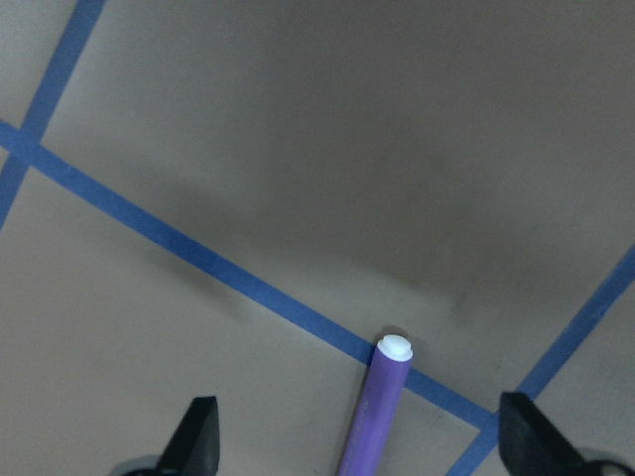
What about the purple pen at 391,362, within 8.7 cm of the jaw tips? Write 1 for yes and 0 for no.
1
